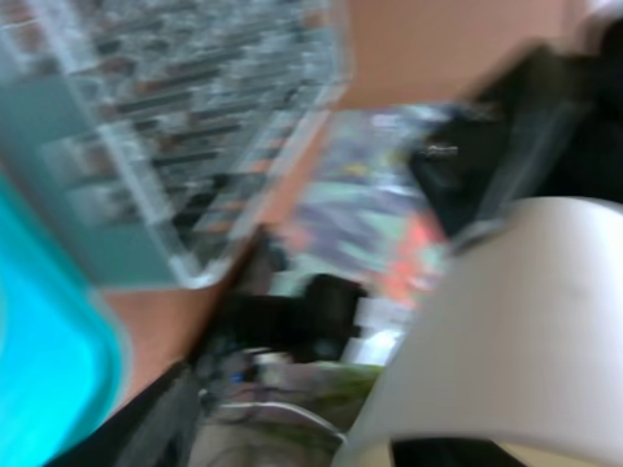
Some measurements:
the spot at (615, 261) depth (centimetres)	10
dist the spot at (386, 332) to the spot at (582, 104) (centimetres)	31
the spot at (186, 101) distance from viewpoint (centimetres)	43
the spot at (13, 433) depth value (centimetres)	27
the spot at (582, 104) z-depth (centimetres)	16
